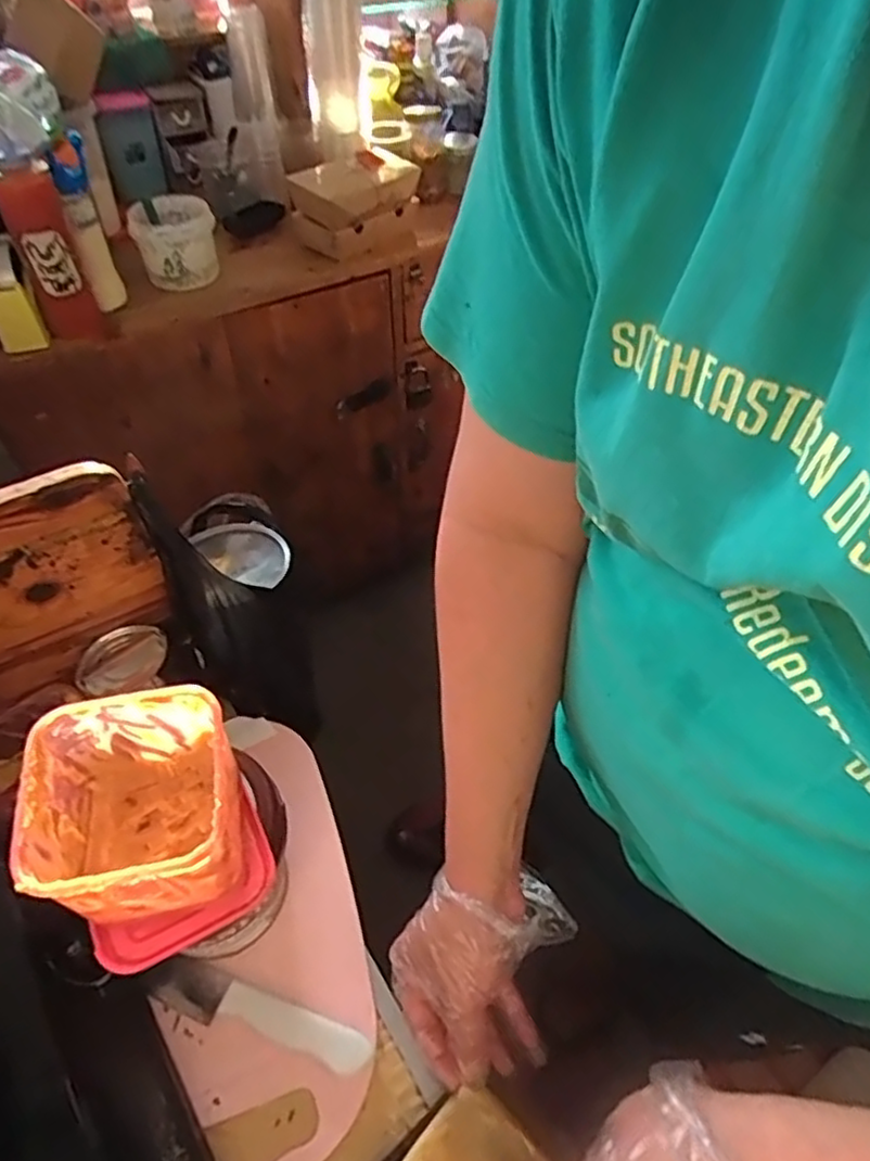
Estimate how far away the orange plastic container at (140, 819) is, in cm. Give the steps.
Opposite edges: (125, 694), (125, 921)
Physical size ≈ 13.2 cm
Size in the image = 921 − 694 = 227 px
Focal length ≈ 710 px
Depth = focal length × physical size ÷ size in the image = 710 × 13.2 ÷ 227 = 41.3 cm
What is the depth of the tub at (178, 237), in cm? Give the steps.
Opposite edges: (174, 194), (174, 292)
Physical size ≈ 14.5 cm
Size in the image = 292 − 194 = 98 px
Depth = focal length × physical size ÷ size in the image = 710 × 14.5 ÷ 98 = 105.1 cm
